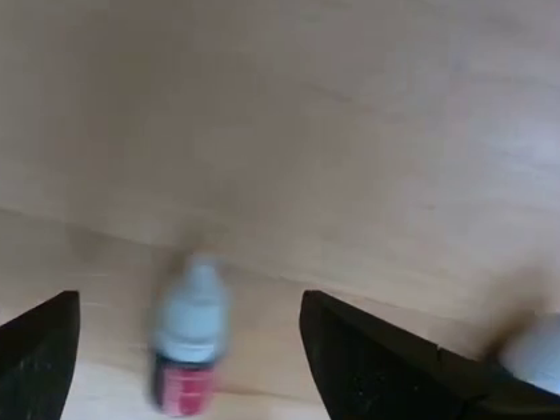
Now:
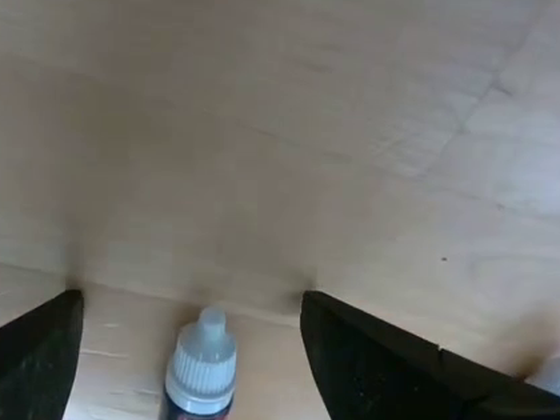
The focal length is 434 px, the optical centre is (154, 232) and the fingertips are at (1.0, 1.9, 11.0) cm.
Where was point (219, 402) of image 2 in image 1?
[208, 349]
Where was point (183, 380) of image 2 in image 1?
[172, 328]
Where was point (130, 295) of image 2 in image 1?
[120, 242]
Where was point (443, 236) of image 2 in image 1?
[434, 185]
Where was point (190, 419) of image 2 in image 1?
[178, 368]
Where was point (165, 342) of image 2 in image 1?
[154, 291]
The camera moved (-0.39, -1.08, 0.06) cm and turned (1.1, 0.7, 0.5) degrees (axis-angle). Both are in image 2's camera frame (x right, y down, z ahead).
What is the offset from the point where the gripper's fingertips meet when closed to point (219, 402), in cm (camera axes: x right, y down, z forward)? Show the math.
Match in image 1: (208, 349)
Lens distortion: small
With the camera's turn undone = (208, 349) rotated by (-1.1, -0.7, -0.5) degrees = (204, 357)
Disparity in y = 357 − 402 = -45 px
Pixels from centre = 357 − 232 = 125 px
Depth = (focal length × move down − pixels from centre × move ahead) ÷ disparity = (434 × (-1.08) − 125 × 0.06) ÷ (-45) = (-468.72 − 7.5) ÷ (-45) = -476.22 ÷ (-45) = 10.6 cm
Right of the camera = (x − centre x) × depth ÷ focal length = (219 − 154) × 10.6 ÷ 434 = 1.6 cm
Down from the camera = (y − centre y) × depth ÷ focal length = (402 − 232) × 10.6 ÷ 434 = 4.2 cm
Offset = (right, down, depth) − fingertips = (1.6, 4.2, 10.6) − (1.0, 1.9, 11.0) = (0.6, 2.3, -0.4) cm
Would closing now pinch that exact spot? no
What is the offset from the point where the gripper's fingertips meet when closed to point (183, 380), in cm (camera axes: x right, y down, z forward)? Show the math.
Match in image 1: (172, 328)
Lens distortion: small
With the camera's turn undone = (172, 328) rotated by (-1.1, -0.7, -0.5) degrees = (168, 337)
Disparity in y = 337 − 380 = -43 px
Pixels from centre = 337 − 232 = 105 px
Depth = (focal length × move down − pixels from centre × move ahead) ÷ disparity = (434 × (-1.08) − 105 × 0.06) ÷ (-43) = (-468.72 − 6.3) ÷ (-43) = -475.02 ÷ (-43) = 11.0 cm
Right of the camera = (x − centre x) × depth ÷ focal length = (183 − 154) × 11.0 ÷ 434 = 0.7 cm
Down from the camera = (y − centre y) × depth ÷ focal length = (380 − 232) × 11.0 ÷ 434 = 3.8 cm
Offset = (right, down, depth) − fingertips = (0.7, 3.8, 11.0) − (1.0, 1.9, 11.0) = (-0.3, 1.9, 0.0) cm
Would closing now pinch that exact spot? maybe
